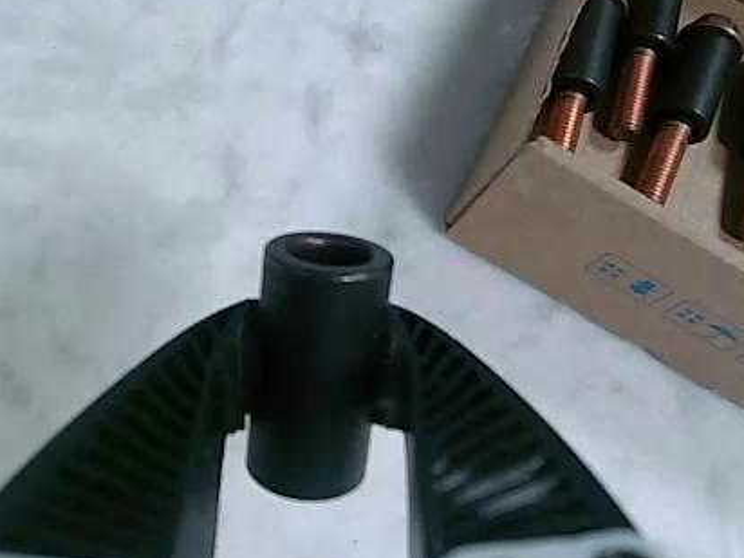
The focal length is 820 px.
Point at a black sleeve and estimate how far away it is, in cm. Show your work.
Pixel: (313, 414)
Edge pixels: (244, 366), (409, 366)
Size in the image = 409 − 244 = 165 px
Physical size ≈ 2.5 cm
Depth = focal length × physical size / size in the image = 820 × 2.5 / 165 = 12.4 cm
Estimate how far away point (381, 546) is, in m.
0.189
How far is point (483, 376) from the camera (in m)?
0.113
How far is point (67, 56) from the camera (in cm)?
23.0
